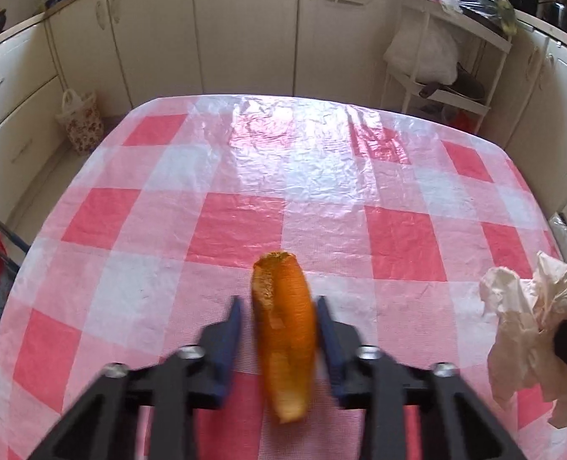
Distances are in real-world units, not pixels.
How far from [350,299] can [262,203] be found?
8.2 centimetres

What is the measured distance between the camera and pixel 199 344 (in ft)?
0.275

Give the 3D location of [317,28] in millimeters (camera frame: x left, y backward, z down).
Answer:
(-120, -679, -693)

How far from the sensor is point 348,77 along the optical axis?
81.7 cm

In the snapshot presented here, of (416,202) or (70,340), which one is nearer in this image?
(70,340)

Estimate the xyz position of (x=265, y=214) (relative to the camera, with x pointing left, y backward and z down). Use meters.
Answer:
(0.011, -0.162, -0.010)

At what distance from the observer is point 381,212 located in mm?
168

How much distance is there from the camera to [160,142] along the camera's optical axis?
20.8cm

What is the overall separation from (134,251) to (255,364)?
3.91 inches

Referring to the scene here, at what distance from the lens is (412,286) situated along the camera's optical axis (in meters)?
0.135

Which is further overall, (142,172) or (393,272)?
(142,172)

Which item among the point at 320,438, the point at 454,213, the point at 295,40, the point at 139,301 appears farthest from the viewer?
the point at 295,40

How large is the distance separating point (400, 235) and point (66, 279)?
0.734ft

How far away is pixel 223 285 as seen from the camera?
0.433ft

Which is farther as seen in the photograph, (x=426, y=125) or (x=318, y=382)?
(x=426, y=125)

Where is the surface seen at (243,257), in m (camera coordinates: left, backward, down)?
(0.022, -0.143, 0.015)

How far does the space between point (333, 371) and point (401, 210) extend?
0.131 m

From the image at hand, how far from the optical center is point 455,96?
23.28 inches

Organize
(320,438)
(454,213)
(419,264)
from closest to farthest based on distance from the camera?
(320,438) < (419,264) < (454,213)

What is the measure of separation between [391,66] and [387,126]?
0.651 metres

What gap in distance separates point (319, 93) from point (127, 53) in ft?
2.645

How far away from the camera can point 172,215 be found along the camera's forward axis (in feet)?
0.520

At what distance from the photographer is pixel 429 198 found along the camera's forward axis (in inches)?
7.07
